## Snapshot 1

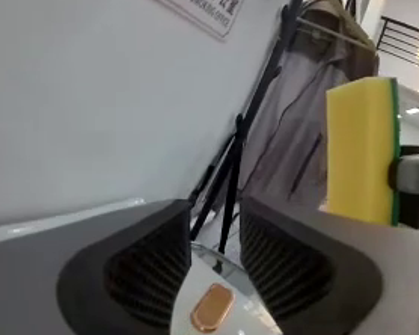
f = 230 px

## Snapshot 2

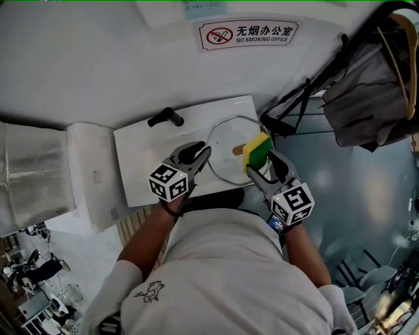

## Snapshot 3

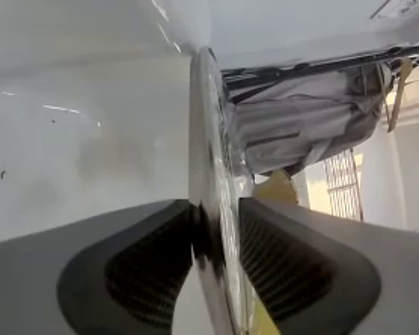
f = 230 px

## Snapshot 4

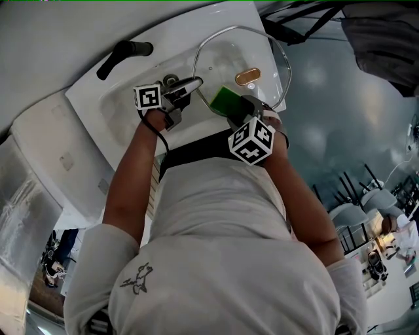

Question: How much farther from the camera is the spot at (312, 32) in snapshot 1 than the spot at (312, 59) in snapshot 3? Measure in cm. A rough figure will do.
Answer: 11 cm

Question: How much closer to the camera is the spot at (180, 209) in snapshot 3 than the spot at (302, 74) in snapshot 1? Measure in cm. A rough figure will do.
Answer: 55 cm

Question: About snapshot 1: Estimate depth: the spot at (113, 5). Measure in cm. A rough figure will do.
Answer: approx. 21 cm

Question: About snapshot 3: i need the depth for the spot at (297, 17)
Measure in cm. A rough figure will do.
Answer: approx. 31 cm

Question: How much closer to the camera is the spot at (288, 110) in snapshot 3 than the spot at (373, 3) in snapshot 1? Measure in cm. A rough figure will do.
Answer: 176 cm

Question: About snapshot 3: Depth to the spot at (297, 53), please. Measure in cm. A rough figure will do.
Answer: approx. 46 cm

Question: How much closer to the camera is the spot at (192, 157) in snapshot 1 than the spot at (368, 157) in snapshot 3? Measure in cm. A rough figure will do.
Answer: 384 cm

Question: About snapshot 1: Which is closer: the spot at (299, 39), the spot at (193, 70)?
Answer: the spot at (193, 70)

